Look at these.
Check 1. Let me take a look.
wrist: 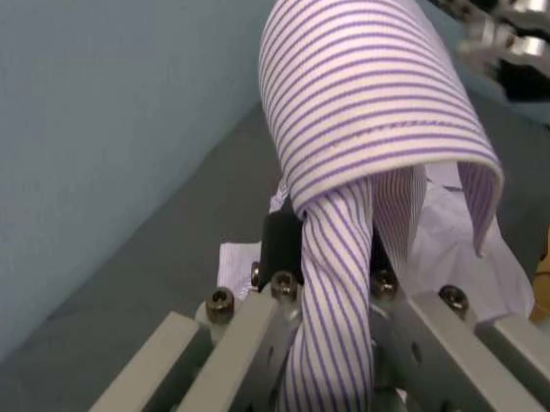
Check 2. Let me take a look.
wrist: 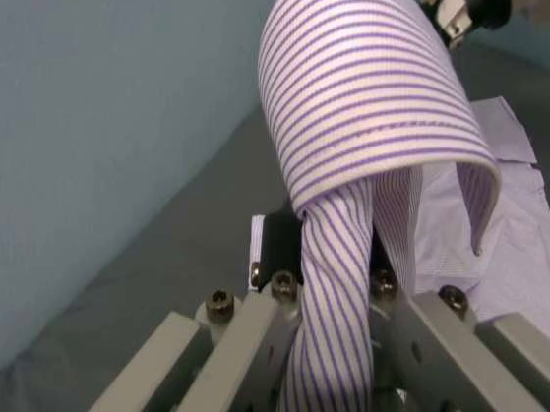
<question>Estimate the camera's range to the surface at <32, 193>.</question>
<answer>0.454 m.</answer>
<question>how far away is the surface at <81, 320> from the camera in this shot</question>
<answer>0.498 m.</answer>
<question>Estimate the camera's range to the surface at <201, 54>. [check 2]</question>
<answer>0.586 m.</answer>
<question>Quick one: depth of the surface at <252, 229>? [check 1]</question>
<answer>0.571 m.</answer>
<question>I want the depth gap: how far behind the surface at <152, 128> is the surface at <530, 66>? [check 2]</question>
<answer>0.098 m.</answer>
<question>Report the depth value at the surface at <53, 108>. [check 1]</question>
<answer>0.458 m.</answer>
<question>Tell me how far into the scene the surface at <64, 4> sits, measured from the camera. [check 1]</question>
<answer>0.433 m.</answer>
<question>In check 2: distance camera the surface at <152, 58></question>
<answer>0.519 m.</answer>
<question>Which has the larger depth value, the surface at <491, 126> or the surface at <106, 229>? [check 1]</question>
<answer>The surface at <491, 126>.</answer>
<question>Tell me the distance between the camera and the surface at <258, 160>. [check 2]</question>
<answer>0.629 m.</answer>
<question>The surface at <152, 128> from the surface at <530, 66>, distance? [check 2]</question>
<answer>0.767 m.</answer>
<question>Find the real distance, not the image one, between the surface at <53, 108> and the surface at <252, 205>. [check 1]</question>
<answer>0.328 m.</answer>
